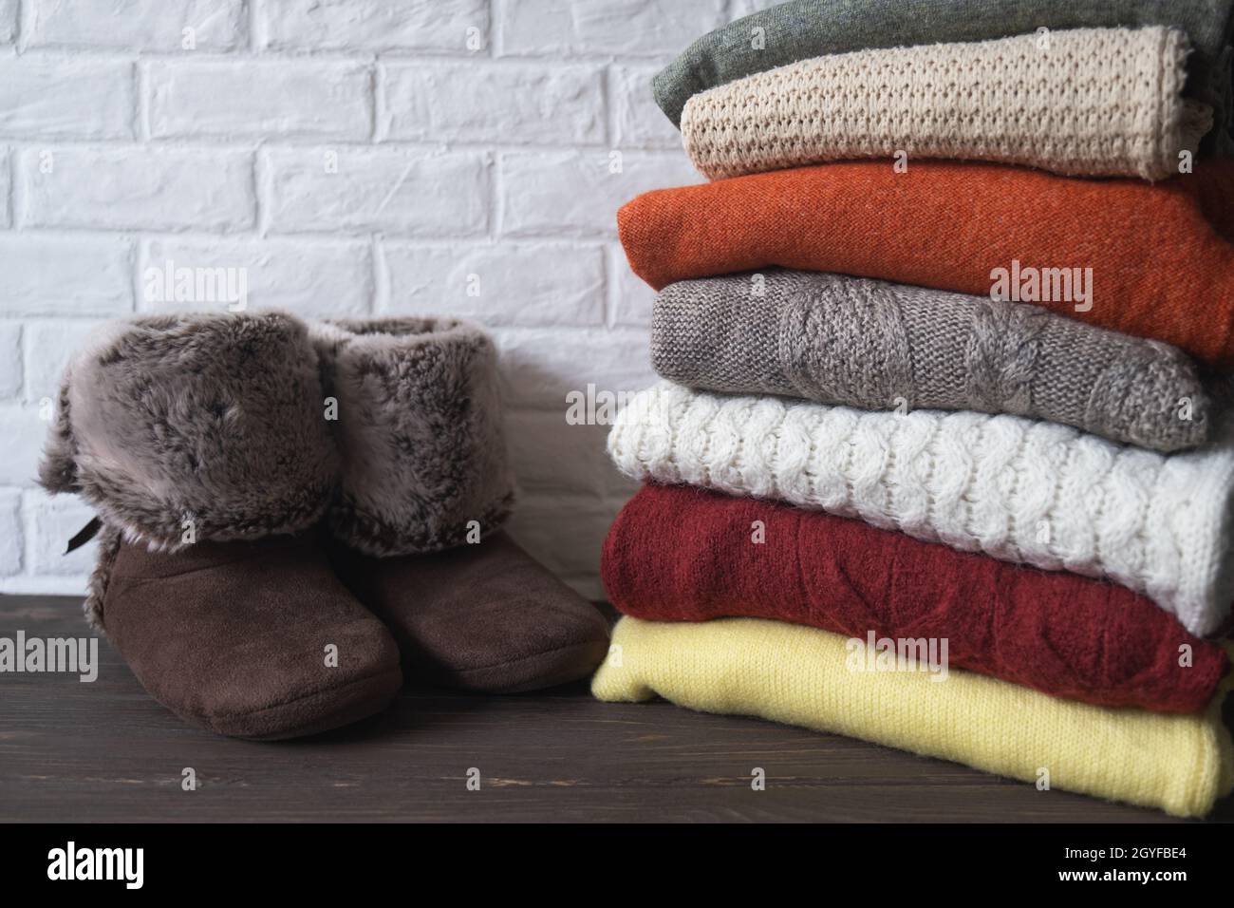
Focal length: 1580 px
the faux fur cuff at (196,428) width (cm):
13.5
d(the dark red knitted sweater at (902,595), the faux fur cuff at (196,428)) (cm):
34.6
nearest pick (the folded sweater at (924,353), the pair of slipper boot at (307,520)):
folded sweater
